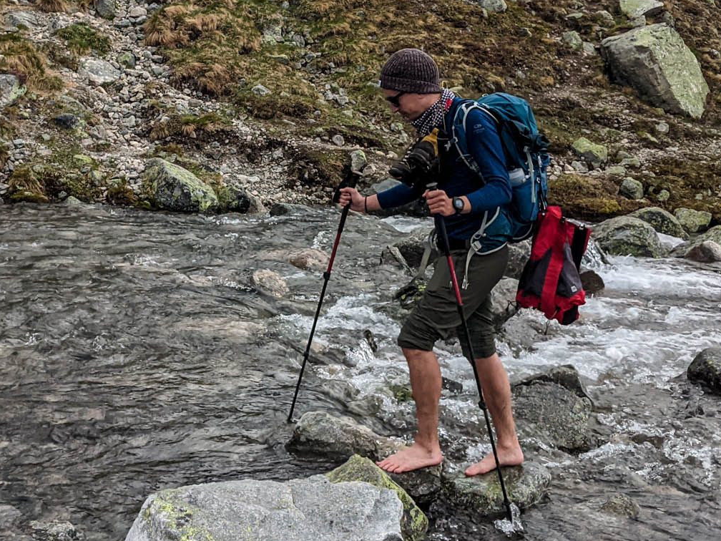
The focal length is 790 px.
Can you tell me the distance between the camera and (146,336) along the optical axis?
34.5 feet

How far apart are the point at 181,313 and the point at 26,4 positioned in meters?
17.4

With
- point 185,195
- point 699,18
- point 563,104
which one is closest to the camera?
point 185,195

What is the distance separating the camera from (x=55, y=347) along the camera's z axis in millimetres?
9837

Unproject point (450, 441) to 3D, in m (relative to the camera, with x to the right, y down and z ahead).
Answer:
(0.92, 1.76, 8.62)

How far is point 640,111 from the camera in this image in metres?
27.6

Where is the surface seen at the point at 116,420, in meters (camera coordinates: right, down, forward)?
(-2.50, 1.51, 8.07)

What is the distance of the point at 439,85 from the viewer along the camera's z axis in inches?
265

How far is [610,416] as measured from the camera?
9814 mm

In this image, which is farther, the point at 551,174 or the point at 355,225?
the point at 551,174

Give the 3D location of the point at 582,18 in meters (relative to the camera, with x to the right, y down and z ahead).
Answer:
(8.88, -10.15, 31.63)

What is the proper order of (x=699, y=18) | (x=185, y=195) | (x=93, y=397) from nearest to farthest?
(x=93, y=397) → (x=185, y=195) → (x=699, y=18)

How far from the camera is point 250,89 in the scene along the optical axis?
2361cm

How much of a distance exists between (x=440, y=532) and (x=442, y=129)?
338cm

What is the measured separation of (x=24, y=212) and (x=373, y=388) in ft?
32.7

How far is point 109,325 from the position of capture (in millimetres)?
10753

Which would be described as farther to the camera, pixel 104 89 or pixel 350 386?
pixel 104 89

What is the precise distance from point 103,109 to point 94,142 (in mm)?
1892

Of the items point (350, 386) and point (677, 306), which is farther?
point (677, 306)

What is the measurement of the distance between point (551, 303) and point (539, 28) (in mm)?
26041

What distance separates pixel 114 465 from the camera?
7.16 meters

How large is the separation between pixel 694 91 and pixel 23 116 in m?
22.8

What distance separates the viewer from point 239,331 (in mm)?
11030
